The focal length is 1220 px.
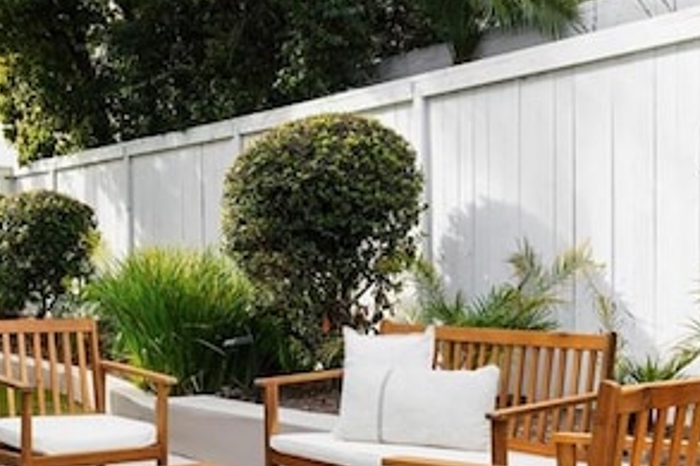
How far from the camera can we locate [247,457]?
6532mm

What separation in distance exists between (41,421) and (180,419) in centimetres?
179

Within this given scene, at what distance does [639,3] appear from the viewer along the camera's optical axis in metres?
9.67

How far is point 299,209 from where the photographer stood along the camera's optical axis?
6836 millimetres

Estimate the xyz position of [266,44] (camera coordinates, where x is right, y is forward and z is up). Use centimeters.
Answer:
(-81, 1188, 181)

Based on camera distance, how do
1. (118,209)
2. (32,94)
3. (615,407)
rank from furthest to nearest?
(32,94), (118,209), (615,407)

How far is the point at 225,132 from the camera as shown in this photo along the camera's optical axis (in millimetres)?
9244

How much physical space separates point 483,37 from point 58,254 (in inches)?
164

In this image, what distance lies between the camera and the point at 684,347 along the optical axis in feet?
18.3

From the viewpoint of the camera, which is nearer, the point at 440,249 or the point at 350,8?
the point at 440,249

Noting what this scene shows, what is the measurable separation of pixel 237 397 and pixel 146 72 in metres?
5.94

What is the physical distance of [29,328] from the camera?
5.90 m

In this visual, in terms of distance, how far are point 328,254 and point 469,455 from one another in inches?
88.8

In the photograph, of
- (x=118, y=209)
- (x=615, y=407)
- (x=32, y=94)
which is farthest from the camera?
(x=32, y=94)

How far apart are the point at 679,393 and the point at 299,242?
413 cm

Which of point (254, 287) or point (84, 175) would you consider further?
point (84, 175)

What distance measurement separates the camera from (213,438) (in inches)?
269

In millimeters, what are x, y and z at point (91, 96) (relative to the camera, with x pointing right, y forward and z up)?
(-2696, 12731, 1417)

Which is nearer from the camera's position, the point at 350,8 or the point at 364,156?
the point at 364,156

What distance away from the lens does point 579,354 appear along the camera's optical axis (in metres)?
5.07

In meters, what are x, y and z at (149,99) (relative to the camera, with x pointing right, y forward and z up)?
(-2.06, 12.51, 1.36)

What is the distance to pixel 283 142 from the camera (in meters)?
7.01

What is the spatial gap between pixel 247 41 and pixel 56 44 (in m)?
2.17
